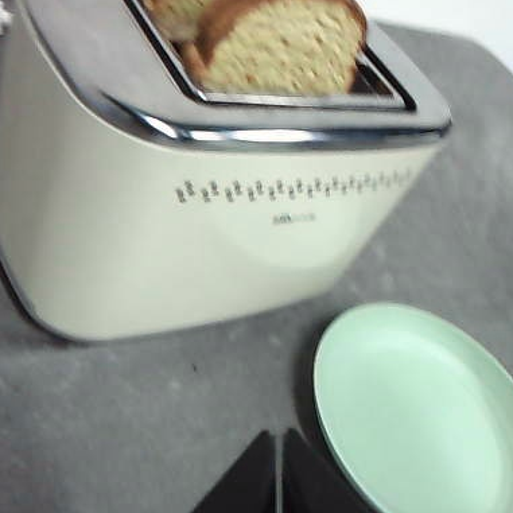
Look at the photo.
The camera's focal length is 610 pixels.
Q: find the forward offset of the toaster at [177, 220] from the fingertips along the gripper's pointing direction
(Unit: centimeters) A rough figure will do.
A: About 19 cm, forward only.
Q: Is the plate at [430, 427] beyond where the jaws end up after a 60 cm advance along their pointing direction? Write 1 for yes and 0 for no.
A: 0
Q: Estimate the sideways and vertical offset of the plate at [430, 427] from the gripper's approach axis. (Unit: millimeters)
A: Shift 114 mm to the right and 185 mm down.
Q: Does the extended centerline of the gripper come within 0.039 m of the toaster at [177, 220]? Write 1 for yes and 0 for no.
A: 0
